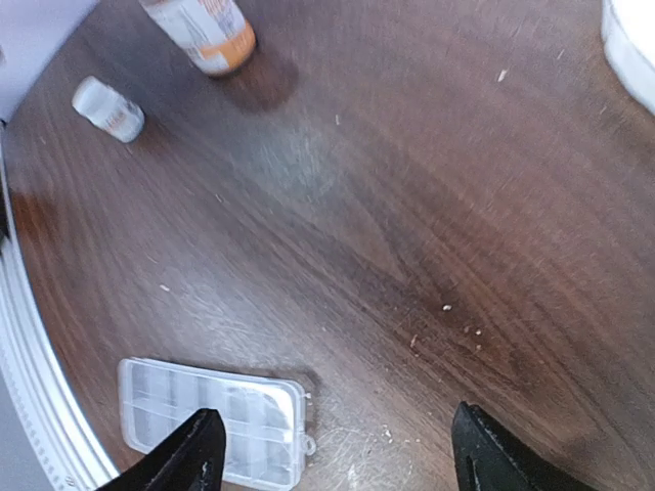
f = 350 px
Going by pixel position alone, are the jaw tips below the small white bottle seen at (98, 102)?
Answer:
yes
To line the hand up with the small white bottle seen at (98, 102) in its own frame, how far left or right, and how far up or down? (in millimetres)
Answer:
left: 188 mm; up: 102 mm
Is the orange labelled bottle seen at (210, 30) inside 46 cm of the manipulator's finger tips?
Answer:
yes
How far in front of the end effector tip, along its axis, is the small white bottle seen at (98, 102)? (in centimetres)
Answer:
around 18.0 cm
